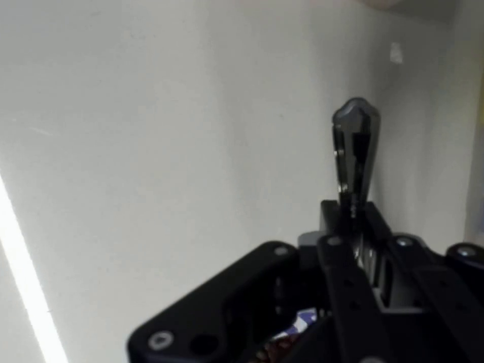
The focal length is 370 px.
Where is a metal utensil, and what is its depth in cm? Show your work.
Pixel: (356, 129)
Endpoints: (356, 98), (356, 216)
Size in the image = 216 − 98 = 118 px
Actual size ≈ 5.0 cm
Distance = focal length × actual size ÷ size in the image = 370 × 5.0 ÷ 118 = 15.7 cm
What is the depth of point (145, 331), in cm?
8.6
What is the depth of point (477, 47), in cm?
23.8
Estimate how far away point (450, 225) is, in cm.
26.3
